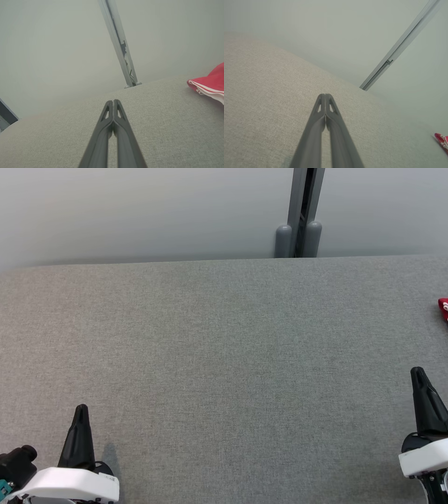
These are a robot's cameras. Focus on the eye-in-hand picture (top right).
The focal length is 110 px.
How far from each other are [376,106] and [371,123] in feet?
0.382

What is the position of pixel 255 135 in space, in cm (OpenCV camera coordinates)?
(-11.3, 7.3, 15.4)

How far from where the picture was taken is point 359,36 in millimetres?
633

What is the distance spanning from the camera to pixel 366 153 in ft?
0.748

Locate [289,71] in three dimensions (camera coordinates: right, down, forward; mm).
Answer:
(-127, -33, 304)

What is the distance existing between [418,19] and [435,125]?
0.873 meters

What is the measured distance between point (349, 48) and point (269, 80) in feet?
1.702

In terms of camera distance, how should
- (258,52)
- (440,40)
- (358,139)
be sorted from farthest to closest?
(440,40)
(258,52)
(358,139)

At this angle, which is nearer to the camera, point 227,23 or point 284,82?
point 284,82

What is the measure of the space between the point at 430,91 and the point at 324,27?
820 millimetres

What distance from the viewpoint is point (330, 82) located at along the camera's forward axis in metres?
0.367

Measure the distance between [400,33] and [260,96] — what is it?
0.714 metres

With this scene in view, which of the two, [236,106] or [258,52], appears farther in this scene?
[258,52]

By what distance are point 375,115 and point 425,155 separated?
17.2cm

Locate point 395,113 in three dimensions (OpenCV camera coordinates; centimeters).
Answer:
(22.7, 11.3, 45.9)

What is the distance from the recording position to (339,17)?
1.897 ft

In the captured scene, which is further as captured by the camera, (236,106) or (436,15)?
(436,15)

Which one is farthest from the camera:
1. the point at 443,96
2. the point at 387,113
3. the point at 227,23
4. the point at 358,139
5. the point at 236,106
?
the point at 443,96

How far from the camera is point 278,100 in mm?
212

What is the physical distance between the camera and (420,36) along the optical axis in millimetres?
647

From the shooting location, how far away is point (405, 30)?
2.055ft

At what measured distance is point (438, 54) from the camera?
2.282 ft

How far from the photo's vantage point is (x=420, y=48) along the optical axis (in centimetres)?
68.1
